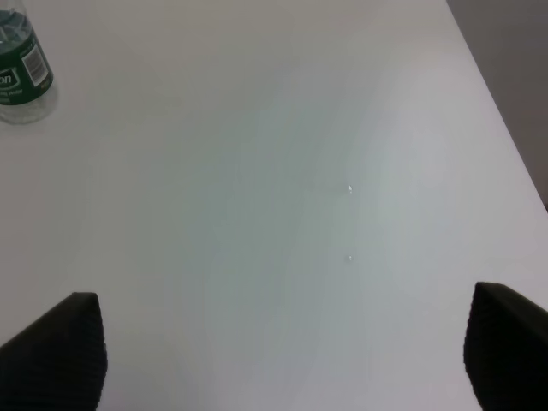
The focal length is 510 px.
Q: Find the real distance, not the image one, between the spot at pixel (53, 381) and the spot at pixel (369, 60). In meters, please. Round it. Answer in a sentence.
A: The spot at pixel (53, 381) and the spot at pixel (369, 60) sit about 0.49 meters from each other.
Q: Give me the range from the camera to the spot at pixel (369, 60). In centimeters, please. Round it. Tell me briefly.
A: The depth of the spot at pixel (369, 60) is 53 centimeters.
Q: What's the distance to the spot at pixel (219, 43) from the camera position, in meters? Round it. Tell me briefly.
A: The depth of the spot at pixel (219, 43) is 0.53 meters.
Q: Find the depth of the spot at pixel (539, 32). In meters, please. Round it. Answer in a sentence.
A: Seen from the camera, the spot at pixel (539, 32) lies at a depth of 0.79 meters.
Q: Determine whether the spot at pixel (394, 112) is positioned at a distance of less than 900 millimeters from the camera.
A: yes
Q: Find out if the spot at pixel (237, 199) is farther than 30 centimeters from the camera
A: yes
